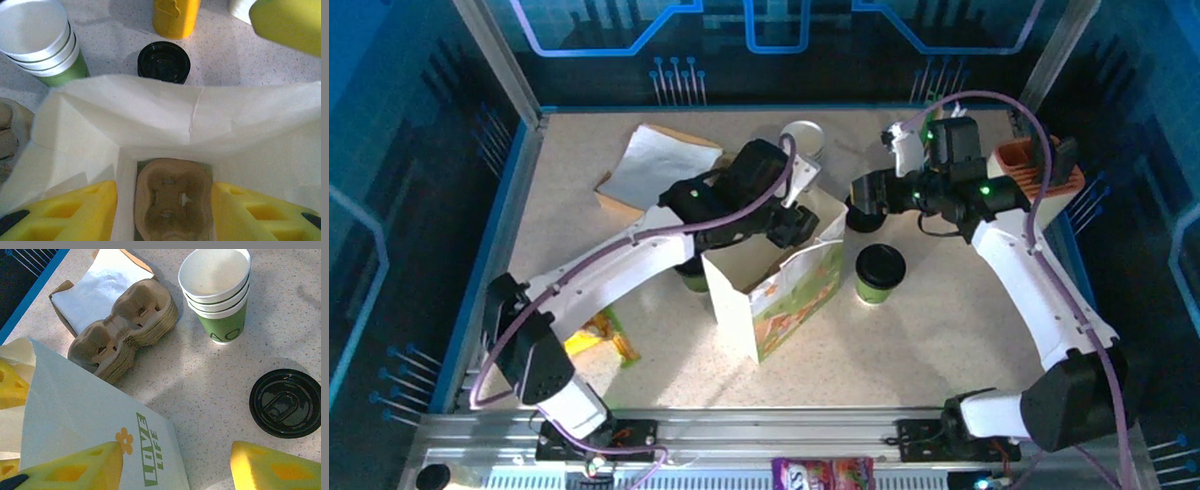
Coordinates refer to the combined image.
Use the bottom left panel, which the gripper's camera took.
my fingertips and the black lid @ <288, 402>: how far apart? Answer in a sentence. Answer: The black lid @ <288, 402> is 245 mm away.
